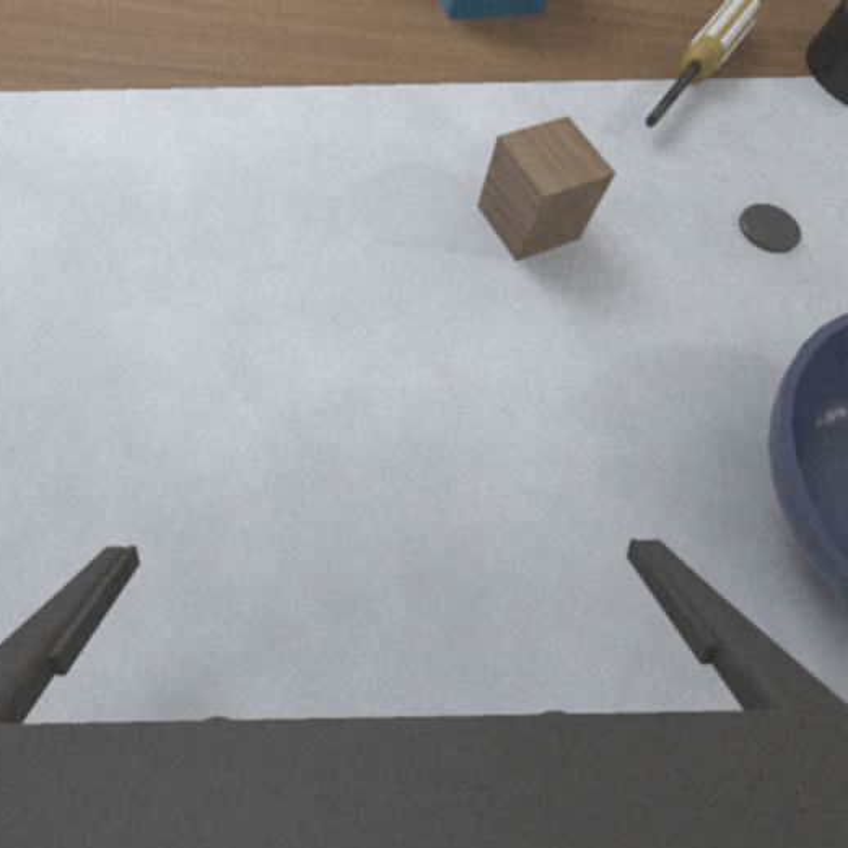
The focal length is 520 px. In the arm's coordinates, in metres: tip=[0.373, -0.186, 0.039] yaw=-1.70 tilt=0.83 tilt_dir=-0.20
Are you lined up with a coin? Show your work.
Coin: at (770, 228)
Where the gripper would land, going straight down: (376, 573)
Gap right in the picture ≈ 0.135 m
Gap up in the picture ≈ 0.115 m
Picture right, in the arm's axes = (cos(yaw), sin(yaw)) = (cos(-1.70), sin(-1.70)) = (-0.129, -0.992)
Picture up, in the arm's axes = (-sin(yaw), cos(yaw)) = (0.992, -0.129)
Move = gap right * picture right + gap up * picture up = 0.135 * (-0.129, -0.992) + 0.115 * (0.992, -0.129) = (0.097, -0.149) m
Goal = tip + move = (0.373, -0.186) + (0.097, -0.149) = (0.470, -0.335) m
Length of the move = sqrt(0.097^2 + (-0.149)^2) = 0.178 m
Lined up (within 0.02 m)? 0.178 >= 0.02, so no
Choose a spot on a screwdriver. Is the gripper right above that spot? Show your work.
Screwdriver: at (708, 51)
Where the gripper would land, going straight down: (376, 573)
Gap right in the picture ≈ 0.124 m
Gap up in the picture ≈ 0.191 m
Picture right, in the arm's axes = (cos(yaw), sin(yaw)) = (cos(-1.70), sin(-1.70)) = (-0.129, -0.992)
Picture up, in the arm's axes = (-sin(yaw), cos(yaw)) = (0.992, -0.129)
Move = gap right * picture right + gap up * picture up = 0.124 * (-0.129, -0.992) + 0.191 * (0.992, -0.129) = (0.173, -0.148) m
Goal = tip + move = (0.373, -0.186) + (0.173, -0.148) = (0.546, -0.334) m
Length of the move = sqrt(0.173^2 + (-0.148)^2) = 0.228 m
Lined up (within 0.02 m)? 0.228 >= 0.02, so no
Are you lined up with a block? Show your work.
Block: at (542, 186)
Where the gripper would land, going straight down: (376, 573)
Gap right in the picture ≈ 0.045 m
Gap up in the picture ≈ 0.101 m
Picture right, in the arm's axes = (cos(yaw), sin(yaw)) = (cos(-1.70), sin(-1.70)) = (-0.129, -0.992)
Picture up, in the arm's axes = (-sin(yaw), cos(yaw)) = (0.992, -0.129)
Move = gap right * picture right + gap up * picture up = 0.045 * (-0.129, -0.992) + 0.101 * (0.992, -0.129) = (0.094, -0.058) m
Goal = tip + move = (0.373, -0.186) + (0.094, -0.058) = (0.467, -0.244) m
Length of the move = sqrt(0.094^2 + (-0.058)^2) = 0.110 m
Lined up (within 0.02 m)? 0.110 >= 0.02, so no
